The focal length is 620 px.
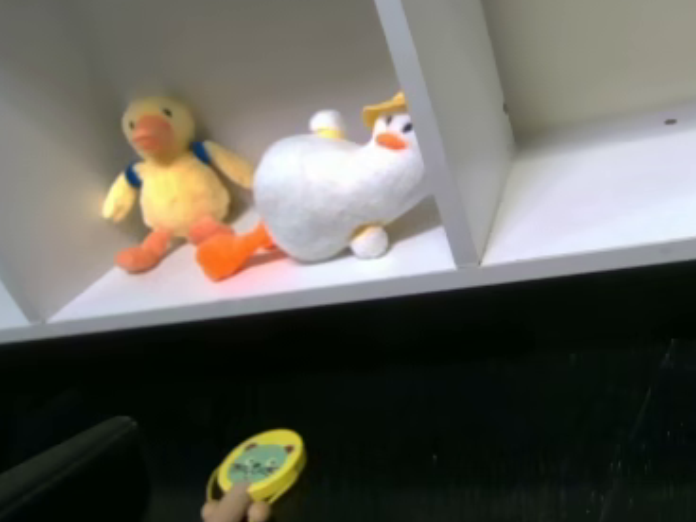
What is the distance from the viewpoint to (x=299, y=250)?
0.383m

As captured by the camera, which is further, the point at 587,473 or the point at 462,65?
the point at 462,65

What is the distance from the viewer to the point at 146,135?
1.552 feet

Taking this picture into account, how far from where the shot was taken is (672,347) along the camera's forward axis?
33.4cm

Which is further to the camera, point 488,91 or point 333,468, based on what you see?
point 488,91

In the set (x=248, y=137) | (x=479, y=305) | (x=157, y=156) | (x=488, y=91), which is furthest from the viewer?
(x=248, y=137)

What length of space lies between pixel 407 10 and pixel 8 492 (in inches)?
9.62

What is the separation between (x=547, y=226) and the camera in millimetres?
329

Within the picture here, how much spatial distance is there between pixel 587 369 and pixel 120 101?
1.383 feet

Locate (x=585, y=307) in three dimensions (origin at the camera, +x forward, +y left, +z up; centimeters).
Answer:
(39.7, -15.8, -3.1)

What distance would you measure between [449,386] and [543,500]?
0.347 feet

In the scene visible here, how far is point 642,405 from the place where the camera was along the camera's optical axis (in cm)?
30.7

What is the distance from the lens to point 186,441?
43.5cm

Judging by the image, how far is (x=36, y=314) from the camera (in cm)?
45.8

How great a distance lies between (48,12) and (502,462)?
1.480 feet

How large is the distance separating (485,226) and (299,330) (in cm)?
21.7

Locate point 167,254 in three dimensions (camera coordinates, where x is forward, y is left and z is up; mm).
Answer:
(496, 134, 5)

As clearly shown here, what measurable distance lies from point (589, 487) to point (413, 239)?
0.550 feet

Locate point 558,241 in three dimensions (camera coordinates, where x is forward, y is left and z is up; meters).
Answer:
(0.311, -0.110, 0.010)

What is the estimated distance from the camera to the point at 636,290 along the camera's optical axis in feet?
1.276

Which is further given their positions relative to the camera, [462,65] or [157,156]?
[157,156]

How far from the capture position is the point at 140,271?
481 millimetres

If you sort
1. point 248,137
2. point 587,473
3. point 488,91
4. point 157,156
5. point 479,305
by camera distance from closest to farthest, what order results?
point 587,473 < point 488,91 < point 479,305 < point 157,156 < point 248,137
